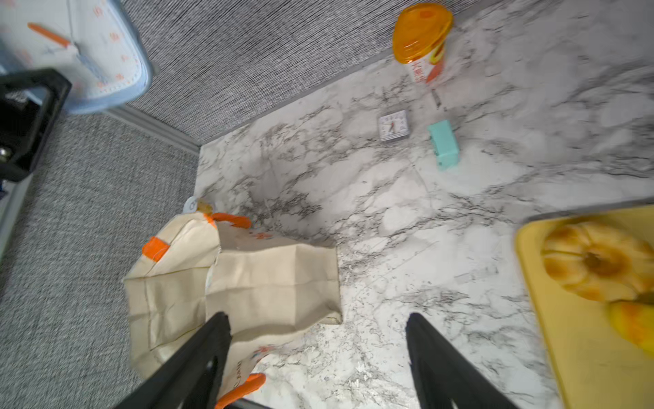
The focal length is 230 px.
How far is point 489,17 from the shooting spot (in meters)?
0.444

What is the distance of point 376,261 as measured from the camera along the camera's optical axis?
0.442 meters

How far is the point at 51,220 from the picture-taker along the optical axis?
0.604 m

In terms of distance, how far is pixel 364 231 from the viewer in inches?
18.45

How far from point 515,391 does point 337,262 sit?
0.307 meters

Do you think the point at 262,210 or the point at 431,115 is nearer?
the point at 431,115

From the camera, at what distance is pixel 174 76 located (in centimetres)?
63.3

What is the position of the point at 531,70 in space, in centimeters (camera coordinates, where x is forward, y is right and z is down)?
(38.5, 36.0, -20.1)

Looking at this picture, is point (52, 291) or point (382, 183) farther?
point (52, 291)

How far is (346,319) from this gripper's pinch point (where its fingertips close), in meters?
0.391

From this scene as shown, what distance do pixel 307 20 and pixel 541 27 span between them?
0.423m

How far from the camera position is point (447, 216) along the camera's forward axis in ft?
1.301

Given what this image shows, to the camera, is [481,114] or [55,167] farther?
[55,167]

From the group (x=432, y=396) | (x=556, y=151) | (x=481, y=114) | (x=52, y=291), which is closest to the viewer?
(x=432, y=396)

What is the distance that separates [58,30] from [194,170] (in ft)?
2.627

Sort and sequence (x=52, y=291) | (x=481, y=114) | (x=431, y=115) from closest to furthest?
(x=481, y=114)
(x=431, y=115)
(x=52, y=291)

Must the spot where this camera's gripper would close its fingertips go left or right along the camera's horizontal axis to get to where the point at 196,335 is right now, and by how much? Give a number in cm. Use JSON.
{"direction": "left", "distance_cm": 4.3}

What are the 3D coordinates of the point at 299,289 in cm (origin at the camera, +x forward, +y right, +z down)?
(39.1, -3.3, 14.5)

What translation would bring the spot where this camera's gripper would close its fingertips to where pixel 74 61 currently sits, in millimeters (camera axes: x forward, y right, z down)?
(87, -196, -153)

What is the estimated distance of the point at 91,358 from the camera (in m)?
0.608

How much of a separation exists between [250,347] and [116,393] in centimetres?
61.8

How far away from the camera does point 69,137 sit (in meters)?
0.656

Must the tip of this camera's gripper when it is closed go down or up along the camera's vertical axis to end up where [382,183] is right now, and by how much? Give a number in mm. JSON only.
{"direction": "up", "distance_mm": 80}

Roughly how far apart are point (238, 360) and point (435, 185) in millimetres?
427

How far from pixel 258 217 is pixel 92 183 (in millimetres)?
512

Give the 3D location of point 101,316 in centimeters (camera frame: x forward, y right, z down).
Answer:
(63.9, -60.8, 30.9)

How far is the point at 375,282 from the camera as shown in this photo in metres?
0.433
